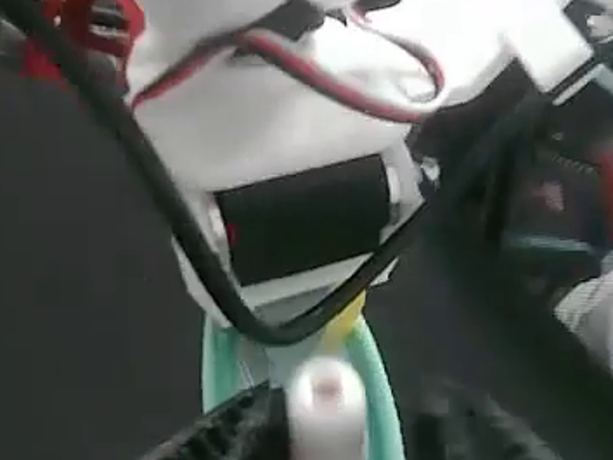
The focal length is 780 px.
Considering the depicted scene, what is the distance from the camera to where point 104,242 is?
1.492 ft

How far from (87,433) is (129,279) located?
10.7cm

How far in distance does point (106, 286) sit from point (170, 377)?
6.9 cm

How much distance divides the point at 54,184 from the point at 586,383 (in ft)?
1.173

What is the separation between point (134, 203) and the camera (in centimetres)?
49.4

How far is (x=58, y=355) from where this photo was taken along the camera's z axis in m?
0.379

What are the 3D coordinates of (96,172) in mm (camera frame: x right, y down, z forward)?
(-130, -36, 507)

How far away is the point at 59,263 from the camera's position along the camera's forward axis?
0.430m

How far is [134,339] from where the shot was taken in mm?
402

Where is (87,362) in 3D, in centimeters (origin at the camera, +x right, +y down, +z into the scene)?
(-10.4, 6.3, 38.2)

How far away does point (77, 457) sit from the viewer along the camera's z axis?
338mm

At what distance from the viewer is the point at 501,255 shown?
593 mm

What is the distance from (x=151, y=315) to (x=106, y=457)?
0.094 metres

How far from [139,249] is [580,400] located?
0.289 meters

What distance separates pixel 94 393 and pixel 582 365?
0.321 meters

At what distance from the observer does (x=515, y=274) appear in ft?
1.901

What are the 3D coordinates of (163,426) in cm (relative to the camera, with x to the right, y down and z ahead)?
(-6.6, 9.1, 36.4)

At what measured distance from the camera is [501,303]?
54.1 centimetres
